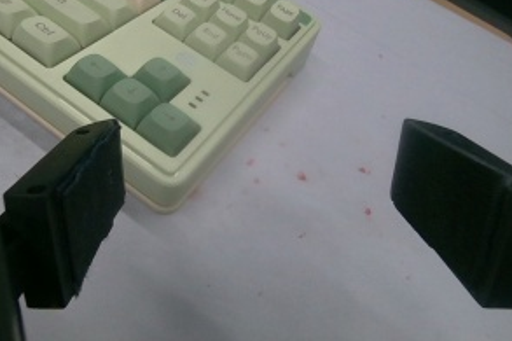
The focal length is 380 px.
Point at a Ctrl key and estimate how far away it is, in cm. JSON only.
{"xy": [42, 39], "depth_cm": 15.6}
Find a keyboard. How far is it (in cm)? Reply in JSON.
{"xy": [107, 21], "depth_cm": 17.9}
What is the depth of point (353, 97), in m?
0.248
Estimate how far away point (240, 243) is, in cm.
15.6
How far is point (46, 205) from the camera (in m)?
0.064
